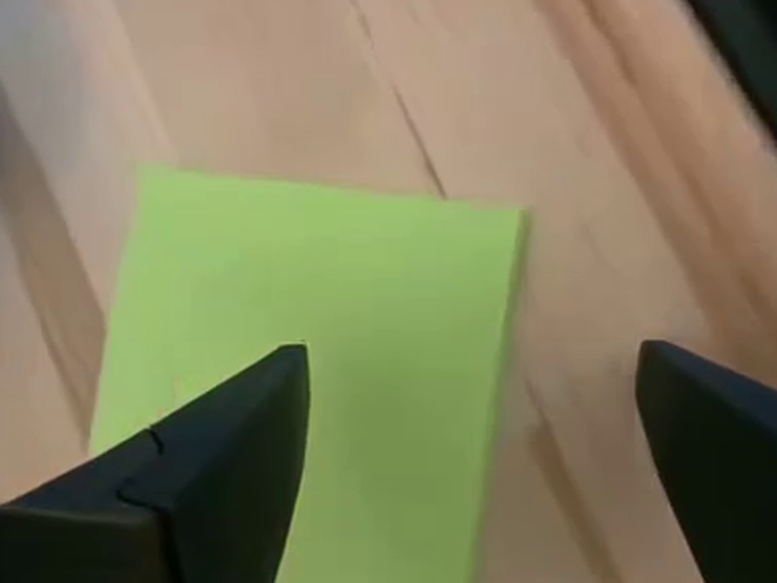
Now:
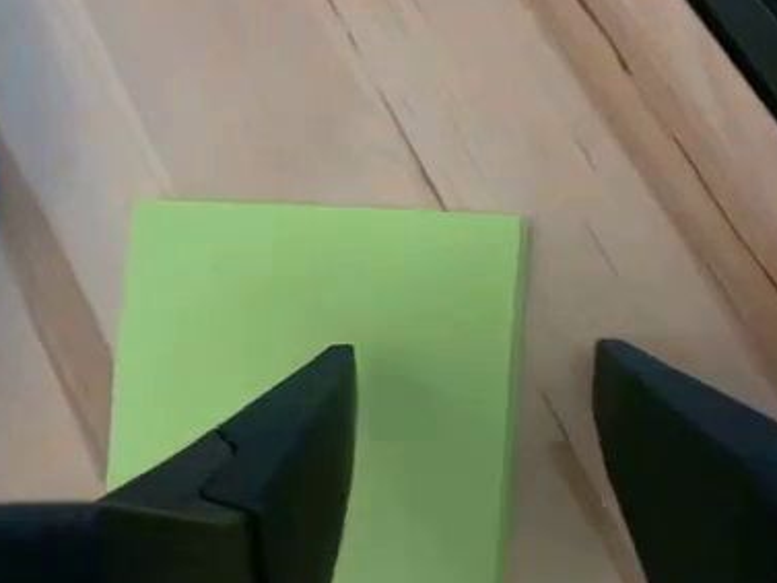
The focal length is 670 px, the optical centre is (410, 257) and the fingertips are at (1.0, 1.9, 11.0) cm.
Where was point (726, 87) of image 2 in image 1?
[720, 105]
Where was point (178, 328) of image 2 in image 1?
[172, 301]
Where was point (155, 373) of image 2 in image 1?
[147, 344]
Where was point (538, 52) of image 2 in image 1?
[547, 53]
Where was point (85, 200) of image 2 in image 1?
[88, 166]
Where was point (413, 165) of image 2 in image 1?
[417, 152]
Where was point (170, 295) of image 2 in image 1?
[166, 267]
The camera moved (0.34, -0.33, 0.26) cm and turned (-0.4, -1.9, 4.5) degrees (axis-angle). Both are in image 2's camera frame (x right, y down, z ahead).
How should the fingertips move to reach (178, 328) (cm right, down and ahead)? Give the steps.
In image 1: (172, 301)
Lens distortion: small
With the camera's turn undone = (172, 301) rotated by (0.4, 1.9, -4.5) degrees = (201, 313)
Shift in x = 201 − 178 = 23 px
Pixels from centre = 201 − 410 = -209 px
Depth = (focal length × move right − pixels from centre × move ahead) ÷ shift = (670 × 0.34 − (-209) × 0.26) ÷ 23 = (227.8 − (-54.34)) ÷ 23 = 282.14 ÷ 23 = 12.3 cm
Right of the camera = (x − centre x) × depth ÷ focal length = (178 − 410) × 12.3 ÷ 670 = -4.3 cm
Down from the camera = (y − centre y) × depth ÷ focal length = (328 − 257) × 12.3 ÷ 670 = 1.3 cm
From the fingertips = (right, down, depth) − fingertips = (-4.3, 1.3, 12.3) − (1.0, 1.9, 11.0) = (-5.3, -0.6, 1.3) cm
Would the fingertips close on that exact spot? no
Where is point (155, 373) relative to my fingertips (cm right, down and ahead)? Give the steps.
In image 1: (147, 344)
Lens distortion: small
With the camera's turn undone = (147, 344) rotated by (0.4, 1.9, -4.5) degrees = (180, 357)
Shift in x = 180 − 155 = 25 px
Pixels from centre = 180 − 410 = -230 px
Depth = (focal length × move right − pixels from centre × move ahead) ÷ shift = (670 × 0.34 − (-230) × 0.26) ÷ 25 = (227.8 − (-59.8)) ÷ 25 = 287.6 ÷ 25 = 11.5 cm
Right of the camera = (x − centre x) × depth ÷ focal length = (155 − 410) × 11.5 ÷ 670 = -4.4 cm
Down from the camera = (y − centre y) × depth ÷ focal length = (373 − 257) × 11.5 ÷ 670 = 2.0 cm
From the fingertips = (right, down, depth) − fingertips = (-4.4, 2.0, 11.5) − (1.0, 1.9, 11.0) = (-5.4, 0.1, 0.5) cm
Would the fingertips close on that exact spot? no
